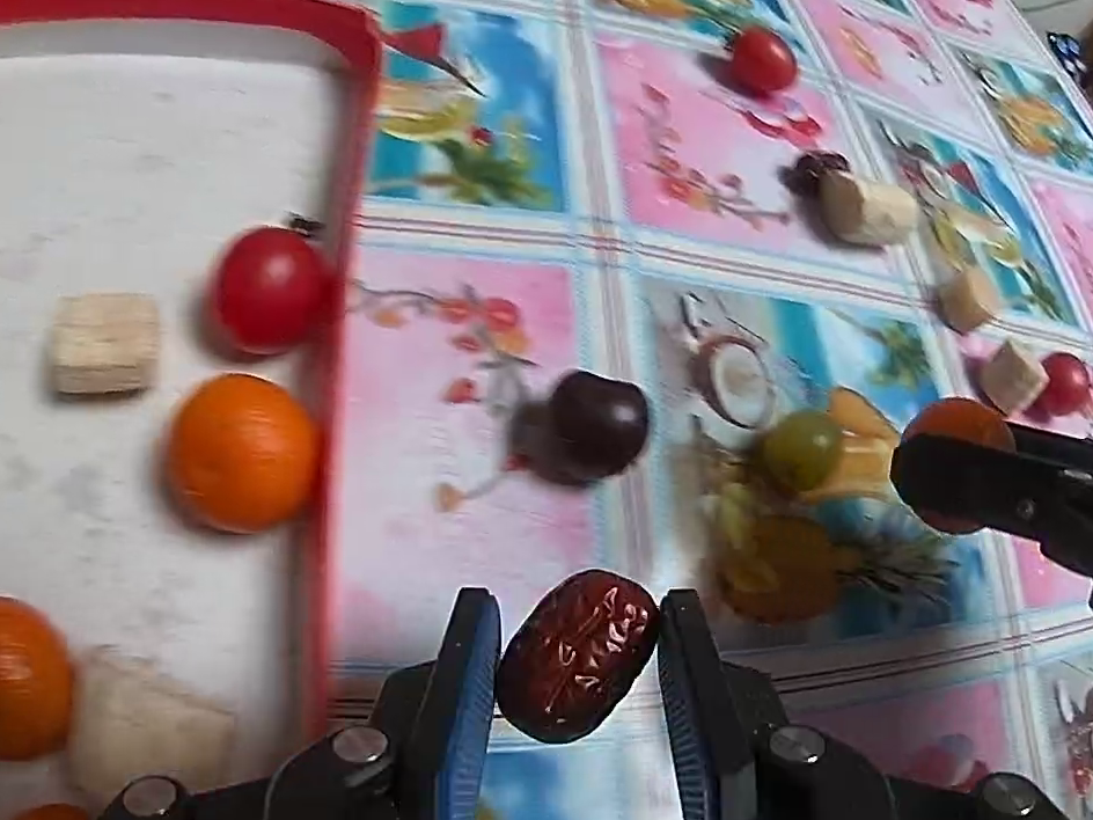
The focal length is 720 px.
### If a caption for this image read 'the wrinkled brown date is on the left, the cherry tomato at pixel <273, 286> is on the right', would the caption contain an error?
Yes

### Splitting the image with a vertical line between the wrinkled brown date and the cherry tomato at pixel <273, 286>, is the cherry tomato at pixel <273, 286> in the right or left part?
Left

